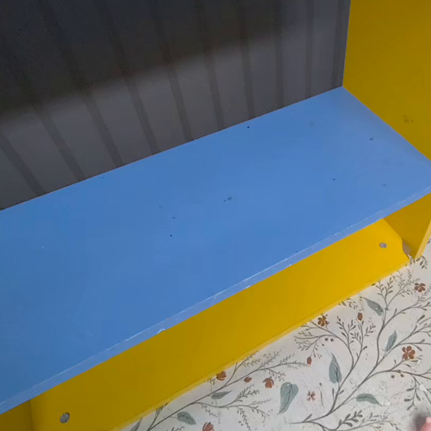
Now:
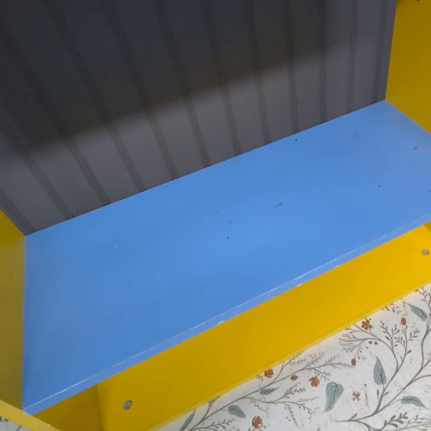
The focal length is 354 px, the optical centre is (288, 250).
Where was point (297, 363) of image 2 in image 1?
[251, 364]
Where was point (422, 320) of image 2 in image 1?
[378, 314]
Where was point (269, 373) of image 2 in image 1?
[222, 376]
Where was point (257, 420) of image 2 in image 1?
[208, 427]
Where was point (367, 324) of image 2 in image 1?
[323, 321]
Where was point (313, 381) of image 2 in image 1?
[267, 382]
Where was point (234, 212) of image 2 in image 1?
[179, 207]
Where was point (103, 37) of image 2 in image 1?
[22, 4]
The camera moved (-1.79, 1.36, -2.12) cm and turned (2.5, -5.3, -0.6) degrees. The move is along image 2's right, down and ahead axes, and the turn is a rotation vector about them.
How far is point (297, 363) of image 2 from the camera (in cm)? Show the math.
Same point in image 1: (251, 364)
Lens distortion: small, but non-square pixels can throw off triangulation
Estimated depth: about 43.2 cm
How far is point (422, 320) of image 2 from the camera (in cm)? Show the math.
Same point in image 1: (378, 314)
Lens distortion: small, but non-square pixels can throw off triangulation
Estimated depth: about 45.2 cm
